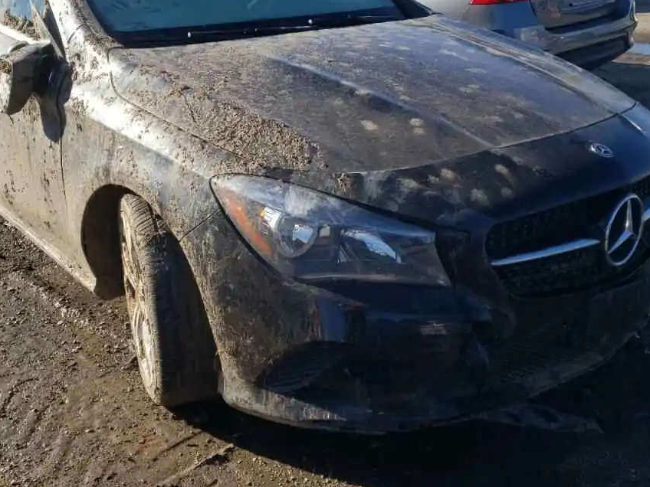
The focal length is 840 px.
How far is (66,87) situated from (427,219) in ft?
4.91

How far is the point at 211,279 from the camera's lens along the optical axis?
238 cm

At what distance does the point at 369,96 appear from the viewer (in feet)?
8.76

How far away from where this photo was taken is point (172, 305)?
2.57 meters

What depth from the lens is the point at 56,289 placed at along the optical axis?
12.3ft

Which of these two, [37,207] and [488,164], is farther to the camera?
[37,207]

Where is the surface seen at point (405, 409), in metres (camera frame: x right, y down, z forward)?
(0.21, 0.44, 2.30)

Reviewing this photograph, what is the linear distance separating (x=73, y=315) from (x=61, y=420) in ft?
2.48

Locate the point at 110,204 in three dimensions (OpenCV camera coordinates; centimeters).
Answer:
(-75, -14, 294)

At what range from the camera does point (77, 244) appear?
308 centimetres

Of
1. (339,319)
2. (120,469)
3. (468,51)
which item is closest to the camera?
(339,319)

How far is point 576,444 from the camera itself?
8.85 ft

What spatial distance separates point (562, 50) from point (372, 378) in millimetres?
4019

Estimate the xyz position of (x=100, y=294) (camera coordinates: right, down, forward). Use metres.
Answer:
(-0.84, 0.19, 3.15)

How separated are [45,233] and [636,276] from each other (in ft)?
7.25

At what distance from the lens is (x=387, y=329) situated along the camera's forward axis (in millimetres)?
2214

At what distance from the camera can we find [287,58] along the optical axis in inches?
117

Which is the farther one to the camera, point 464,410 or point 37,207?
point 37,207

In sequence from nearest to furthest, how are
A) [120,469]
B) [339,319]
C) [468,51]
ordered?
[339,319], [120,469], [468,51]

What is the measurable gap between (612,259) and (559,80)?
31.8 inches

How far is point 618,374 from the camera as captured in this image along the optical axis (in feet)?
9.97

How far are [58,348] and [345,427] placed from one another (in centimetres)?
147

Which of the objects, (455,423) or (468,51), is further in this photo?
(468,51)
